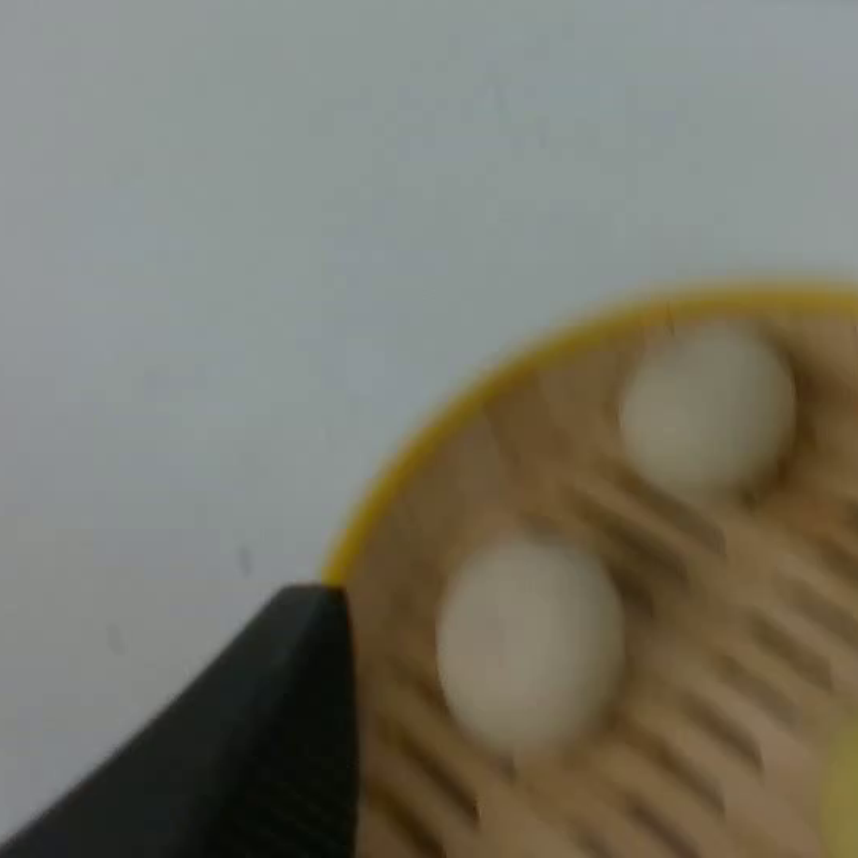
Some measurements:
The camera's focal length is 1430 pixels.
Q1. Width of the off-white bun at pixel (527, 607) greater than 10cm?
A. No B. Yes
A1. A.

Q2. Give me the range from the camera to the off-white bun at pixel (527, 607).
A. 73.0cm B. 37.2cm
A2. B.

